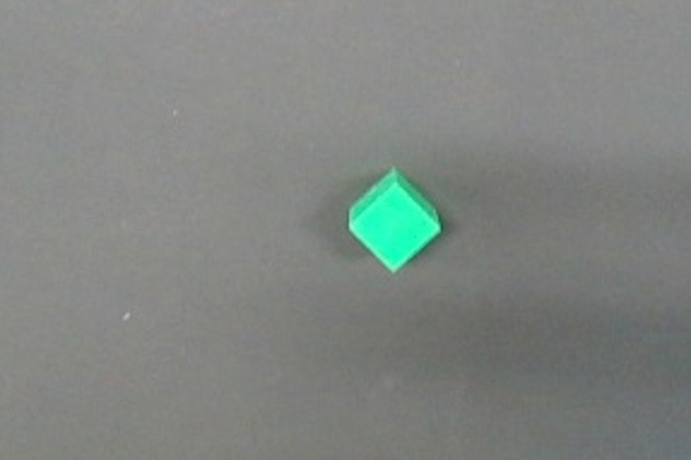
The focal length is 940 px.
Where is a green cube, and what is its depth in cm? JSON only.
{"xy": [396, 220], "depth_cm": 49.7}
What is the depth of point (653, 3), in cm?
49.4
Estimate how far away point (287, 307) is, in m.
0.548
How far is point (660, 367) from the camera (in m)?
0.552
